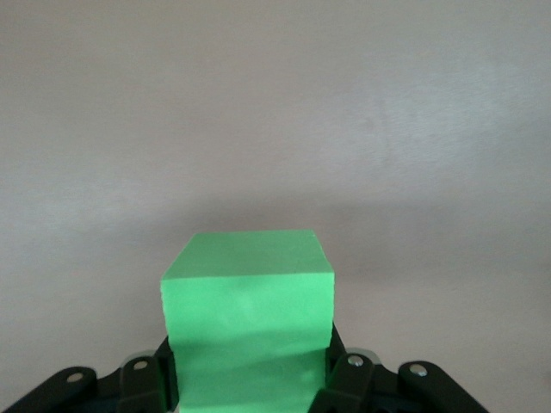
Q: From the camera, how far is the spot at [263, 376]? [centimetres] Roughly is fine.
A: 12
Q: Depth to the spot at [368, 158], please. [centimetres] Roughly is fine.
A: 26
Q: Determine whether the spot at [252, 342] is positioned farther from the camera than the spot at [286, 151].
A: no
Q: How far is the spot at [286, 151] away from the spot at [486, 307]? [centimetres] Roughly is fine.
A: 20
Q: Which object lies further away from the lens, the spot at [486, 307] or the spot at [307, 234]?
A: spot at [486, 307]
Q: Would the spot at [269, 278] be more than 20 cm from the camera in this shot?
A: no
